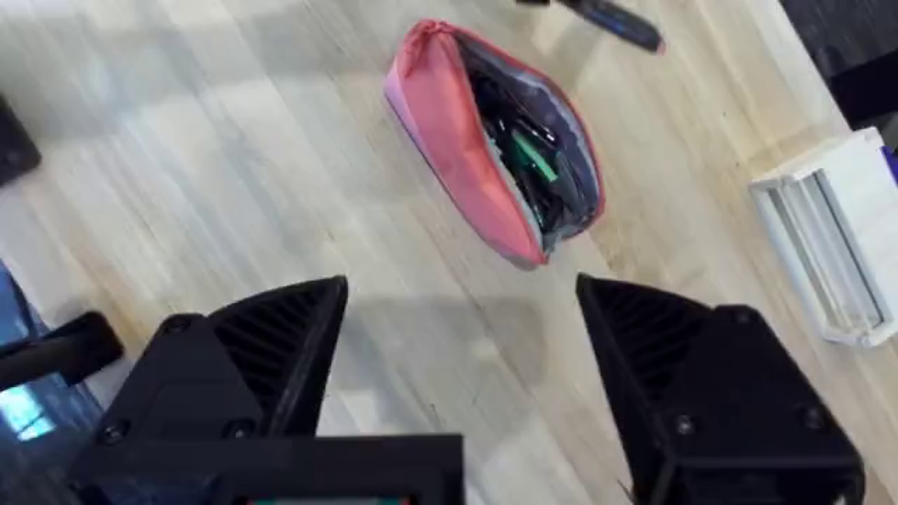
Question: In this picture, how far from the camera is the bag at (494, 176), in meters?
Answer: 0.411 meters

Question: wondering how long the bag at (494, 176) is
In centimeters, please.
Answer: 22.2 centimeters

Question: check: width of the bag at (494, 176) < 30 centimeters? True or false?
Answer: true

